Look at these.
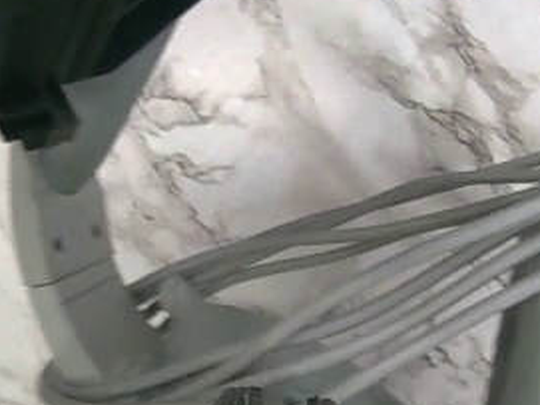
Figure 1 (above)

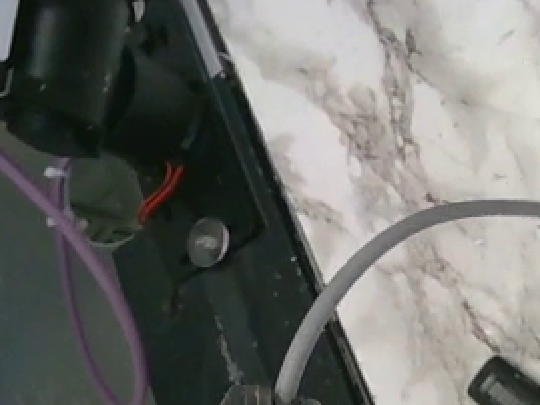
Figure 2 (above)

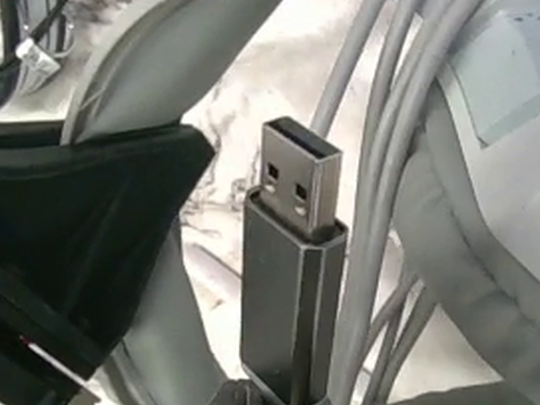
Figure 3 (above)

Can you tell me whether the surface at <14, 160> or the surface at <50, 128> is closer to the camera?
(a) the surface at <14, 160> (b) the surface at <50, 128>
a
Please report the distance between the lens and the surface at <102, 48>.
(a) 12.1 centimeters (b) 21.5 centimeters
b
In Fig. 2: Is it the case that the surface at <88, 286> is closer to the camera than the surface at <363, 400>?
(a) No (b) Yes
a
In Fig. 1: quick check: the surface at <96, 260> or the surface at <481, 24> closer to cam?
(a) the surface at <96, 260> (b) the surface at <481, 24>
a
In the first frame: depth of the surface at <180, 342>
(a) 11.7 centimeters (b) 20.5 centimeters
b
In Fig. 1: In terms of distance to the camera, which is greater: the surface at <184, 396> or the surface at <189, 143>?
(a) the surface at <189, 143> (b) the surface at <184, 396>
a
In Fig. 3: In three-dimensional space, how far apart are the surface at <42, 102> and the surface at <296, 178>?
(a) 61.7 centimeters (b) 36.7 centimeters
b
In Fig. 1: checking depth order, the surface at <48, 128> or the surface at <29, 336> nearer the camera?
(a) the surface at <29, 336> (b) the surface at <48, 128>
b
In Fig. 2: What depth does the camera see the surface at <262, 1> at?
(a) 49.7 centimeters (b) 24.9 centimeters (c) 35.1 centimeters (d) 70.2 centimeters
a
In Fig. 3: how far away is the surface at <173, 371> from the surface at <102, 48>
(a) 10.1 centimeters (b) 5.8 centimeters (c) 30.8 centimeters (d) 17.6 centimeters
a
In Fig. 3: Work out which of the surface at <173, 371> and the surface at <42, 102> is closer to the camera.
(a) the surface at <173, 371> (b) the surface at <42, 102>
a
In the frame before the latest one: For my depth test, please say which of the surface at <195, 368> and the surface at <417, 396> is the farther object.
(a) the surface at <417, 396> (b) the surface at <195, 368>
b
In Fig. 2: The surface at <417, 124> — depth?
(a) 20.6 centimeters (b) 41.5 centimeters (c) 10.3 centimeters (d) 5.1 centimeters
b
